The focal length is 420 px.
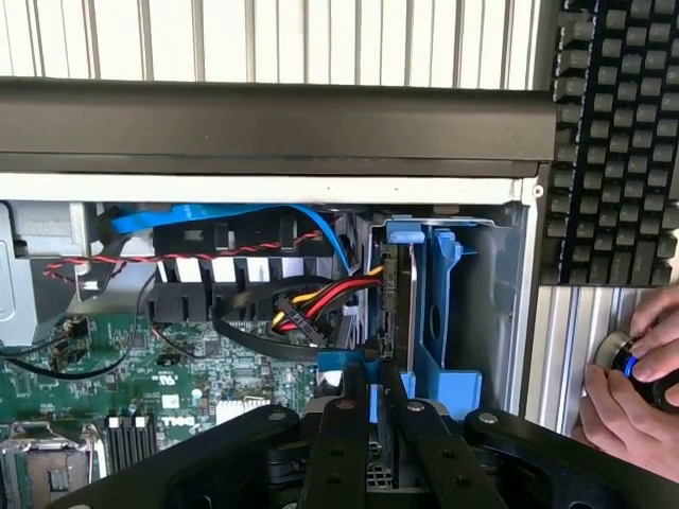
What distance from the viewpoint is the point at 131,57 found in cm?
32.0

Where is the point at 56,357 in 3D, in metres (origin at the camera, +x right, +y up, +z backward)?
(-0.221, -0.077, -0.323)

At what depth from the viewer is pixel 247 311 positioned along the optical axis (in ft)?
0.857

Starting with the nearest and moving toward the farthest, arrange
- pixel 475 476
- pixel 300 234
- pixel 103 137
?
pixel 475 476
pixel 103 137
pixel 300 234

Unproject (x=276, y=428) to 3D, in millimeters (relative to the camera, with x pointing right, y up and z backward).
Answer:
(-14, -39, -96)

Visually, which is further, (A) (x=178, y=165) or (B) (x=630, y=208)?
(B) (x=630, y=208)

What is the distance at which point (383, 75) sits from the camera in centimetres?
33.6

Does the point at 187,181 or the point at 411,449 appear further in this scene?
the point at 187,181

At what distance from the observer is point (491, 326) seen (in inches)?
8.87

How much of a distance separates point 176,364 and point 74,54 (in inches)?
10.02

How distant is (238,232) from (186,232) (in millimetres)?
31

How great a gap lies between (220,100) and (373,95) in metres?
0.062

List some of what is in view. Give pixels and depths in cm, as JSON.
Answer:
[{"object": "worktop", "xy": [562, 338], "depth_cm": 38.4}, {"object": "blue-framed disk", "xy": [392, 309], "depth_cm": 19.8}, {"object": "keyboard", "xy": [614, 137], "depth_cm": 31.5}]

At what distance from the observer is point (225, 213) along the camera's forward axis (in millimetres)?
185

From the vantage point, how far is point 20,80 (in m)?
0.165

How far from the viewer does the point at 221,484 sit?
8.7 centimetres

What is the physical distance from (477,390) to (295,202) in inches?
5.08

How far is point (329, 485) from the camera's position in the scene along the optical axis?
0.232ft
